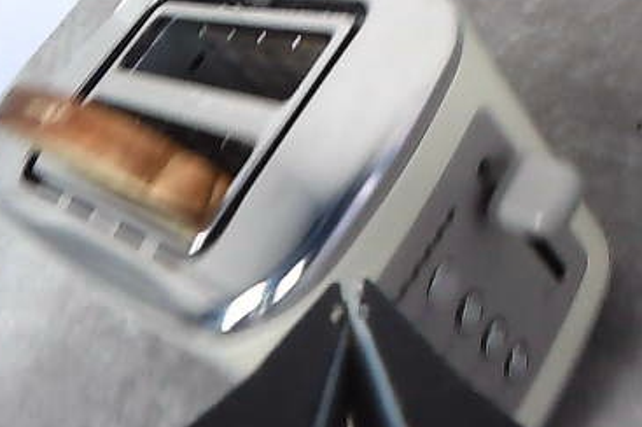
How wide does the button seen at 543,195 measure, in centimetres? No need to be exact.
Probably around 3 cm.
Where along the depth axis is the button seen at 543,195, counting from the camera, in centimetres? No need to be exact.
The depth is 26 cm.
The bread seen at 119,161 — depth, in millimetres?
Looks like 285 mm.
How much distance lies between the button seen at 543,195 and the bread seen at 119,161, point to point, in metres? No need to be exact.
Somewhere around 0.15 m.
